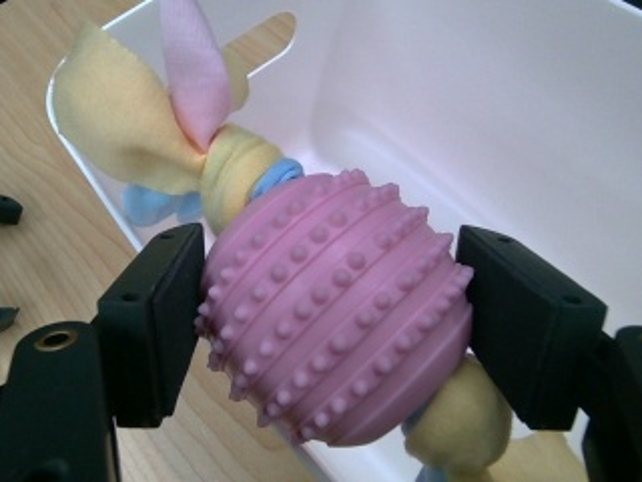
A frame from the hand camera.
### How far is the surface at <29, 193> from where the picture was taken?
30.2 cm.

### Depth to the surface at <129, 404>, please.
6.9 cm.

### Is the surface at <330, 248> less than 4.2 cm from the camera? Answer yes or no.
No.

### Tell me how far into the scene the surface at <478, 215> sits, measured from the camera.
27.6 cm.

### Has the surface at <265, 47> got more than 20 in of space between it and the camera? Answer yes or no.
No.

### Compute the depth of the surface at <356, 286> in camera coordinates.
7.6 cm.

